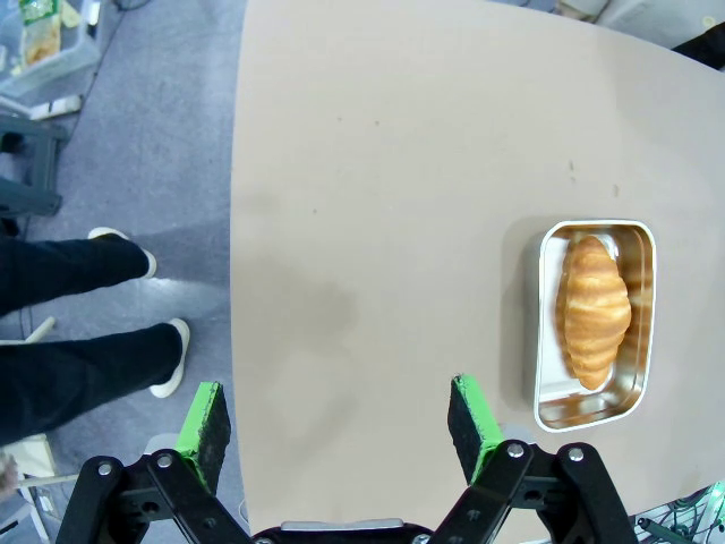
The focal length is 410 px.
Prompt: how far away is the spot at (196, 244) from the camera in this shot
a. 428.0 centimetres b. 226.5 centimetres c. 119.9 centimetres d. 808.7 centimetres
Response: c. 119.9 centimetres

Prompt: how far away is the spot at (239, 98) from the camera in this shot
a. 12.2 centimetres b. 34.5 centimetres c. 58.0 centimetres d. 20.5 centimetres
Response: b. 34.5 centimetres

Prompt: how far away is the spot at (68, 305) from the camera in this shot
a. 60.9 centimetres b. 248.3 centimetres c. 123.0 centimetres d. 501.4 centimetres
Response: c. 123.0 centimetres

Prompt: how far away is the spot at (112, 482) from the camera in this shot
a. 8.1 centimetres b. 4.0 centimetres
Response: a. 8.1 centimetres

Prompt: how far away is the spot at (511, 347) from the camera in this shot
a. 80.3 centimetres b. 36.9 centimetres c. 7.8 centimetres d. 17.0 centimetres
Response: b. 36.9 centimetres

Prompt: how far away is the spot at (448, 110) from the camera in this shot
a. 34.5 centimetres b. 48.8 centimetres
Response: a. 34.5 centimetres

